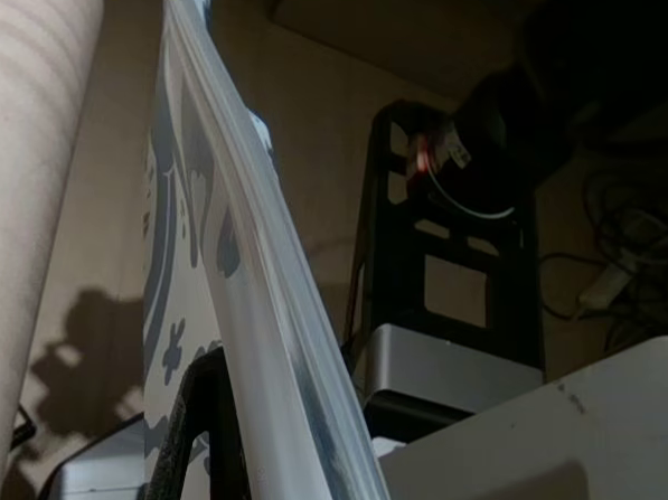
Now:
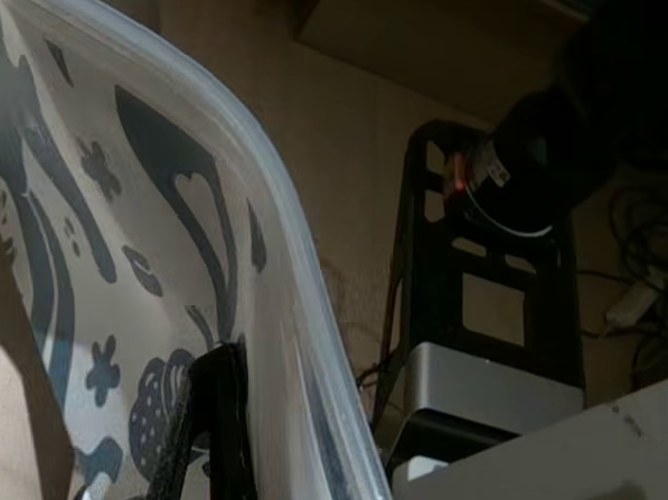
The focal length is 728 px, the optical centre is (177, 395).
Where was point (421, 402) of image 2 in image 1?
[381, 383]
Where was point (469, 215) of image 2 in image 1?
[432, 197]
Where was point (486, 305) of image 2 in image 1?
[448, 287]
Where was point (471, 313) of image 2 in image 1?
[433, 295]
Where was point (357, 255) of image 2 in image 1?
[332, 239]
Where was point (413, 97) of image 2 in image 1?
[388, 81]
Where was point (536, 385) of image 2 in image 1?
[496, 366]
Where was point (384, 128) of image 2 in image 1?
[359, 111]
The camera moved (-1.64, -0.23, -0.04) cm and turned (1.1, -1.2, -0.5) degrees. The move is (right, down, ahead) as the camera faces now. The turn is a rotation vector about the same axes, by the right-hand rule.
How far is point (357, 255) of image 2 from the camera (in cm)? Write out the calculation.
In image 1: (332, 239)
Lens distortion: small
Corrected for the turn = (332, 239) rotated by (-1.1, 1.2, 0.5) degrees = (349, 254)
Disparity in x = 349 - 357 = -8 px, too small to triangulate
Depth ≈ 133.0 cm
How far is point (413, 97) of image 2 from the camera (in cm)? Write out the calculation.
In image 1: (388, 81)
Lens distortion: small
Corrected for the turn = (388, 81) rotated by (-1.1, 1.2, 0.5) degrees = (406, 97)
Disparity in x = 406 - 413 = -7 px, too small to triangulate
Depth ≈ 152.8 cm
